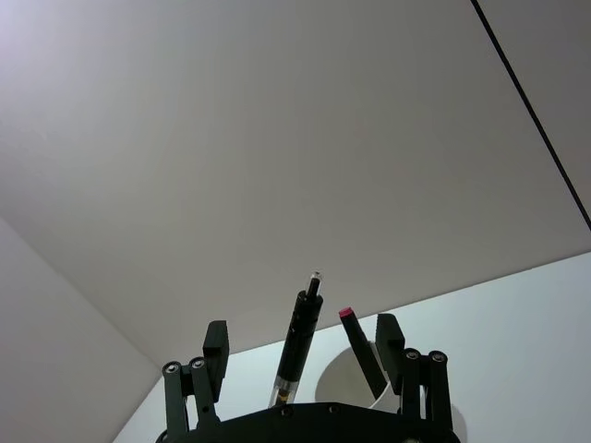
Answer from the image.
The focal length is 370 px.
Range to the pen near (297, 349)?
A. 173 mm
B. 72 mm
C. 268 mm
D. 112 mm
A
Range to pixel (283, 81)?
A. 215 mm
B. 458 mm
B
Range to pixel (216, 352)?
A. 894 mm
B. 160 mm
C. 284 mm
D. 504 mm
B
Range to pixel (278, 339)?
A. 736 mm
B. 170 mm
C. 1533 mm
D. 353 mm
A
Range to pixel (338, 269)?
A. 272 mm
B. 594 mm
B
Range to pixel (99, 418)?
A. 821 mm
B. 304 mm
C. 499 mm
A
